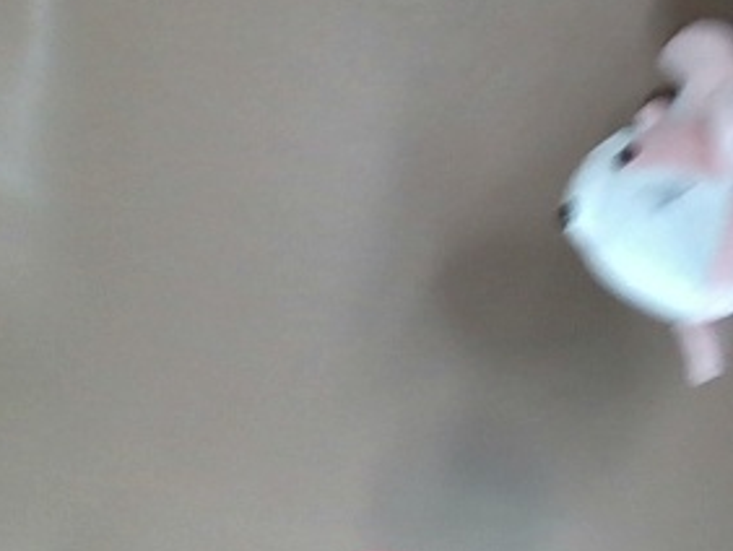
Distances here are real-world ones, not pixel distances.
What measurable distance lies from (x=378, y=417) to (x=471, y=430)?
80mm

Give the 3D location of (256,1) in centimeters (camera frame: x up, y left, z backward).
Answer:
(16.8, 6.5, -63.6)

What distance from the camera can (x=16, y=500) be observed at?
1.093 m

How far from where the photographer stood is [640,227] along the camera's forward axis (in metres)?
0.469

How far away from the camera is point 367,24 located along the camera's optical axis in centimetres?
62.4

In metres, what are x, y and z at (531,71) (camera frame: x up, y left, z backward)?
(0.125, -0.102, -0.611)

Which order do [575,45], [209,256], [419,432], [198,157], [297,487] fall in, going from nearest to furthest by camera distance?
[575,45] < [198,157] < [209,256] < [419,432] < [297,487]

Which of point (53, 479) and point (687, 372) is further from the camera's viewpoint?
point (53, 479)

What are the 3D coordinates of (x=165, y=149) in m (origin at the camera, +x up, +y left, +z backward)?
(0.088, 0.137, -0.732)

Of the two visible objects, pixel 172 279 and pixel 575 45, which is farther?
pixel 172 279

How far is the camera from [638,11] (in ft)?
1.858

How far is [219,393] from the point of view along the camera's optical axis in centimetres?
89.1

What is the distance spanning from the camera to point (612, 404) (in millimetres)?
773

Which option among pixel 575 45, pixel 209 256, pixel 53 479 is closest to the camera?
pixel 575 45

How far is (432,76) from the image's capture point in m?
0.634

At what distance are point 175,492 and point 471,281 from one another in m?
0.427

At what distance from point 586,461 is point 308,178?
0.333 meters

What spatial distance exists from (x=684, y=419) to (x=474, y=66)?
1.097 ft

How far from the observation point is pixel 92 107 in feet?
2.380

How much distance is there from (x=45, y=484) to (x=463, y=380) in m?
0.485

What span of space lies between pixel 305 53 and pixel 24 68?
0.202 metres

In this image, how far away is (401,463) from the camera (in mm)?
890

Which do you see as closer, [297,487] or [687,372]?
[687,372]
